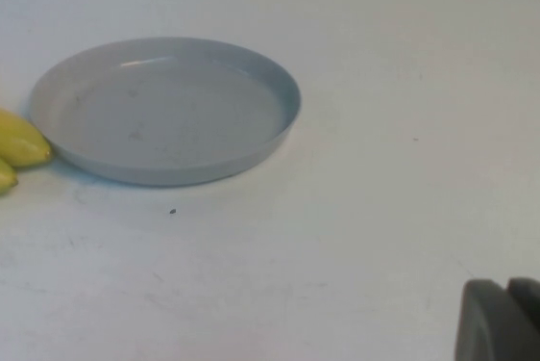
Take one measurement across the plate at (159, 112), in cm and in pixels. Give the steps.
Actual size ≈ 19.5 cm
Opposite edges: (30, 111), (297, 111)
Size in the image = 297 - 30 = 267 px
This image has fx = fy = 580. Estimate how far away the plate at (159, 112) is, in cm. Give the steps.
Distance from the camera = focal length * actual size / size in the image = 580 * 19.5 / 267 = 42.4 cm
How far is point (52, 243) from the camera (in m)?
0.34
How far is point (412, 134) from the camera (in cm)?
45.8
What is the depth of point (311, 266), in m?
0.34
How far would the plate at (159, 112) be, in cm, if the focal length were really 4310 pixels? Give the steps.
Distance from the camera = focal length * actual size / size in the image = 4310 * 19.5 / 267 = 314.8 cm
